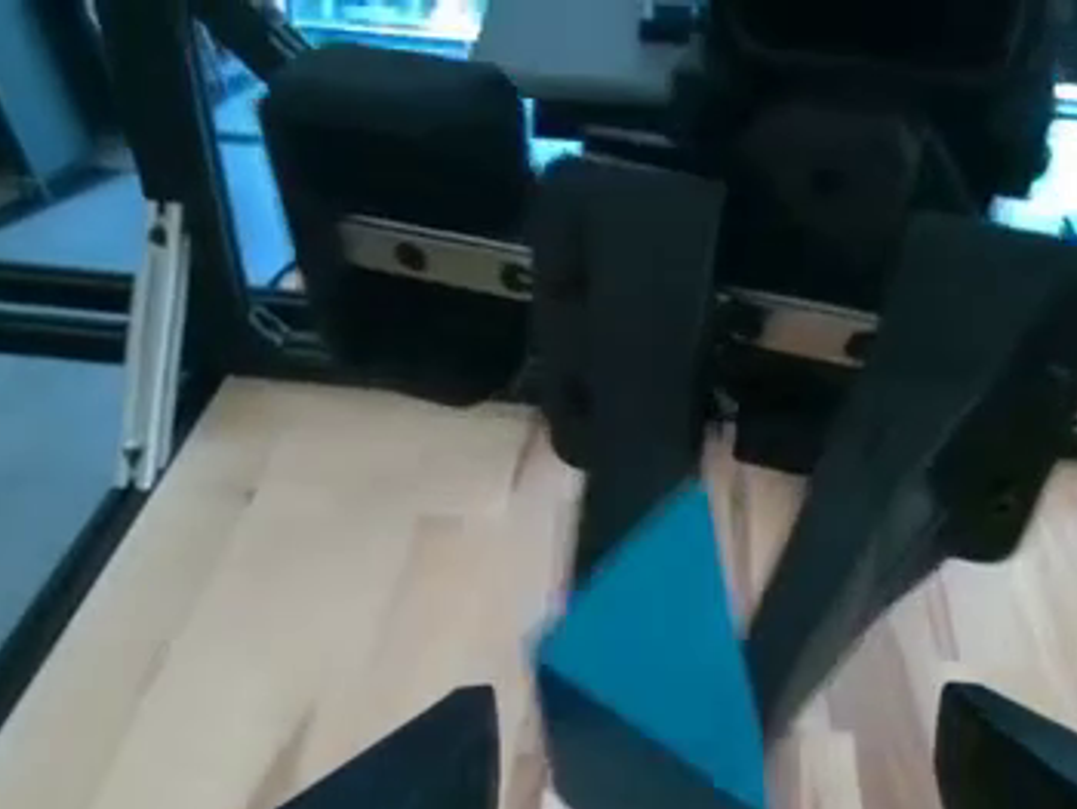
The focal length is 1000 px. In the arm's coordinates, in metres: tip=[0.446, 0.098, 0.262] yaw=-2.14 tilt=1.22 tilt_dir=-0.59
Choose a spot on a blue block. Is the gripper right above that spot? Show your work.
Blue block: at (647, 687)
Spot straight below the gripper: (732, 726)
Offset right in the image ≈ -0.010 m
Offset up in the image ≈ -0.008 m (measured in the arm's xy plane; from this camera angle, the point appears above the landing spot)
Image right, in the arm's axes = (cos(yaw), sin(yaw)) = (cos(-2.14), sin(-2.14)) = (-0.539, -0.842)
Image up, in the arm's axes = (-sin(yaw), cos(yaw)) = (0.842, -0.539)
Move = offset right · image right + offset up · image up = -0.010 · (-0.539, -0.842) + (-0.008) · (0.842, -0.539) = (-0.001, 0.013) m
Goal = tip + move = (0.446, 0.098) + (-0.001, 0.013) = (0.445, 0.111) m
Distance to move = √((-0.001)² + 0.013²) = 0.013 m
Lined up (within 0.02 m)? 0.013 < 0.02, so yes
